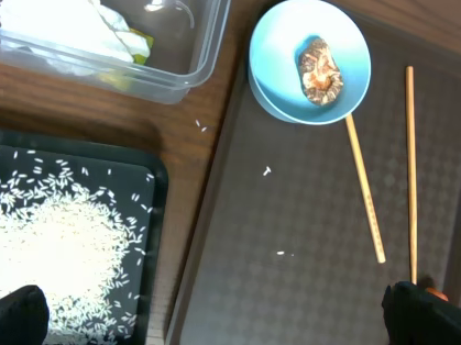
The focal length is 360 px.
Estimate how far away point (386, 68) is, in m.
0.396
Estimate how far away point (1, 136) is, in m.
0.308
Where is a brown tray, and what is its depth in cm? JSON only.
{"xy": [278, 313], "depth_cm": 35.1}
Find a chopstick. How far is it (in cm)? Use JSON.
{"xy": [360, 168], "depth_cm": 38.0}
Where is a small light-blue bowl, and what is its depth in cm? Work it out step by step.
Pixel: (304, 20)
Endpoints: (249, 61), (370, 61)
Span in the image = 370 - 249 = 121 px
Actual span ≈ 11.7 cm
Depth = focal length × actual span / span in the image = 360 × 11.7 / 121 = 34.8 cm
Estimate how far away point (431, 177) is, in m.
0.399
